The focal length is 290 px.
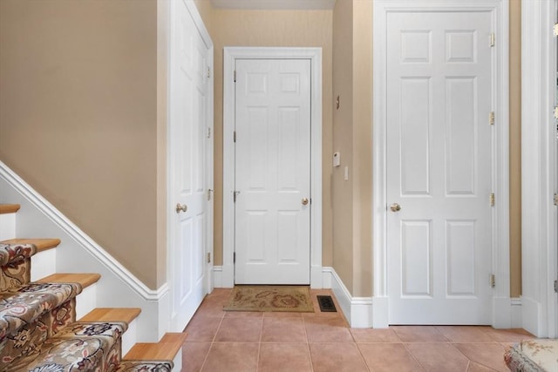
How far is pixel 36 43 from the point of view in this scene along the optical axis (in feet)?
5.17

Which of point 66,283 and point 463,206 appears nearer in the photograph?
point 66,283

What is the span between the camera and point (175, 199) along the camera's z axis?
1866 millimetres

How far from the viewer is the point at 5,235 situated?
4.95ft

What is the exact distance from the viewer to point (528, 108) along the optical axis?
2090mm

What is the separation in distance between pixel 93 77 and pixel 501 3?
9.19 feet

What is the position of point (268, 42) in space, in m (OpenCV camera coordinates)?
(-0.10, -1.47, 2.96)

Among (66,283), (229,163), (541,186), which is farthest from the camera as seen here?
(229,163)

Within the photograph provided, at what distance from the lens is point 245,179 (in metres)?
2.96

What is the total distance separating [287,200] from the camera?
296 centimetres

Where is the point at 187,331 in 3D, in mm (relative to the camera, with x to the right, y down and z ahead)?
(-643, 1027, 2051)

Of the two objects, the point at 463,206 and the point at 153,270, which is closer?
the point at 153,270

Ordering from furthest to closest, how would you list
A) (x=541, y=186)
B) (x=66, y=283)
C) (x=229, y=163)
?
1. (x=229, y=163)
2. (x=541, y=186)
3. (x=66, y=283)

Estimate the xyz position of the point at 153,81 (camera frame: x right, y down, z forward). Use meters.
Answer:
(-0.68, -0.57, 1.58)

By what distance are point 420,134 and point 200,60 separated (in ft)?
6.22

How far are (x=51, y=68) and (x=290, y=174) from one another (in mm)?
2009

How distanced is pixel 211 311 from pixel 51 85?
1894 millimetres

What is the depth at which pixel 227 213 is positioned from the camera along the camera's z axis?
2.93 m

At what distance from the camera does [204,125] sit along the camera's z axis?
8.69 ft

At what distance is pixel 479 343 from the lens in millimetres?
1908

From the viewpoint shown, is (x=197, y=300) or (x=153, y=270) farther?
(x=197, y=300)

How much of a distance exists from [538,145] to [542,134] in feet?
0.26

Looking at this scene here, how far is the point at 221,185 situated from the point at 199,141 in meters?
0.62
